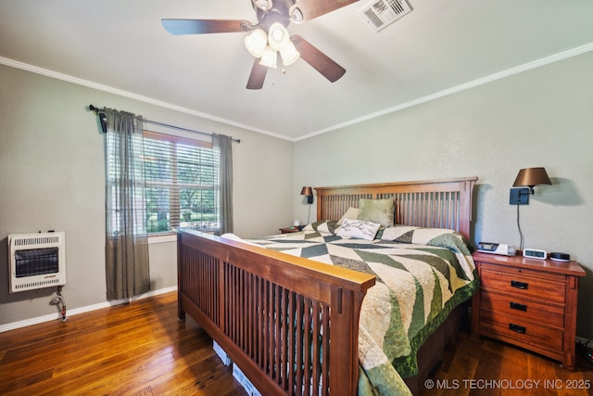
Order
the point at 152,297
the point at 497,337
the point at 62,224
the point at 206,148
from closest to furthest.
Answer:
the point at 497,337
the point at 62,224
the point at 152,297
the point at 206,148

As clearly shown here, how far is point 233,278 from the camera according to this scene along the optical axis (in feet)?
4.59

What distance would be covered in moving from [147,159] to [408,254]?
3.03 meters

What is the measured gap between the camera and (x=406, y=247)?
2004 millimetres

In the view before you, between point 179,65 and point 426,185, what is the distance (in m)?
2.89

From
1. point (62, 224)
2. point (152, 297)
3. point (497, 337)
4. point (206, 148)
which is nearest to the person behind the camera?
point (497, 337)

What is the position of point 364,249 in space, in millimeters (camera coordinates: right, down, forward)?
(597, 454, 1893)

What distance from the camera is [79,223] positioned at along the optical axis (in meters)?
2.27

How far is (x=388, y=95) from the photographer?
2.55m

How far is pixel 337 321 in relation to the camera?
77cm

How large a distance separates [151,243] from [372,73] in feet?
10.4

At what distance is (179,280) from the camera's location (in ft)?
7.13

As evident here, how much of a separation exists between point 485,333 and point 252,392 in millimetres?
1965

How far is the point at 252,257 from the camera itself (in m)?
1.19

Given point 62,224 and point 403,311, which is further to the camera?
point 62,224

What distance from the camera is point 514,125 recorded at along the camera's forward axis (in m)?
2.06

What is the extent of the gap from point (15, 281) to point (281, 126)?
11.2 ft

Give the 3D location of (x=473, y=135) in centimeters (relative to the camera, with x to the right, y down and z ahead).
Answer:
(188, -66, 229)

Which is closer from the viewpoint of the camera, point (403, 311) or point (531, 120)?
point (403, 311)

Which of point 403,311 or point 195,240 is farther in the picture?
point 195,240

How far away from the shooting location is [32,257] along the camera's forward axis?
6.58 ft

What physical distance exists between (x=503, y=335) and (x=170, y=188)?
148 inches

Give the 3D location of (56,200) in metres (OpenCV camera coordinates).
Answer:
(-2.42, 0.03, 2.17)
